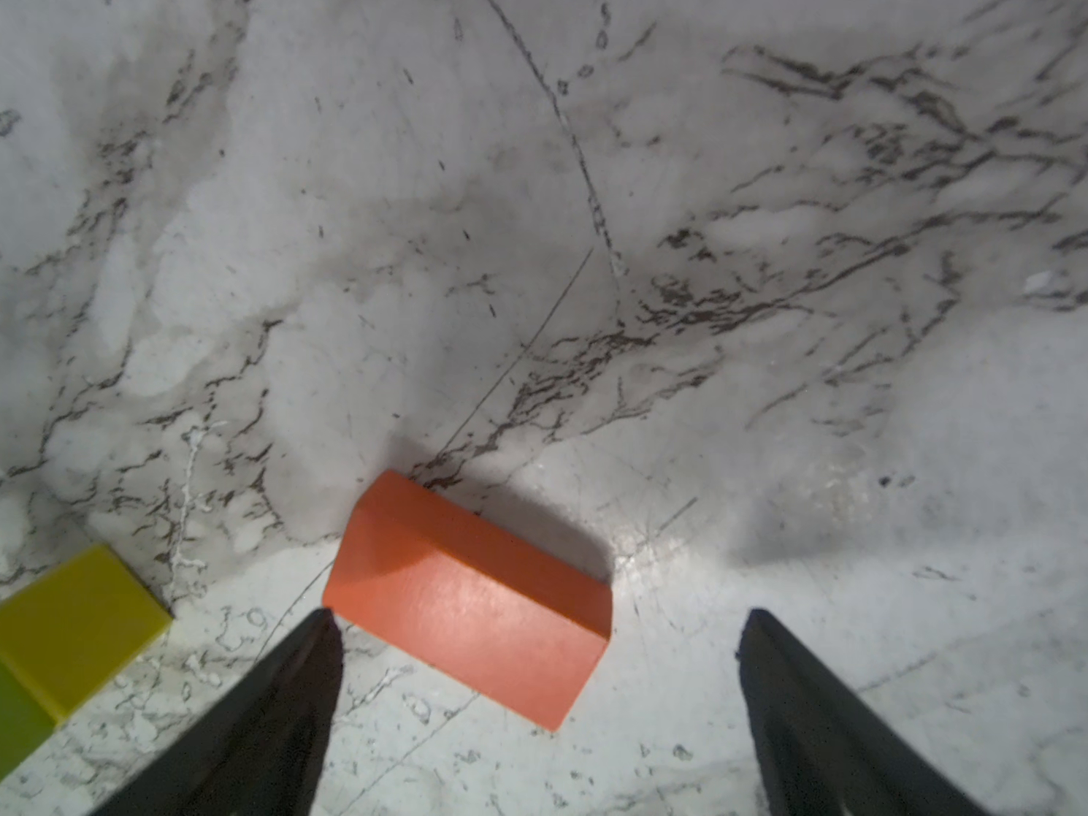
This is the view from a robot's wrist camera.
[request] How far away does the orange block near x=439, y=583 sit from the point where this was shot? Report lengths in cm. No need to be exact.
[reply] 10 centimeters.
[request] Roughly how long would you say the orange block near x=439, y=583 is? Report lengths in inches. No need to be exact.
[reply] 2 inches.
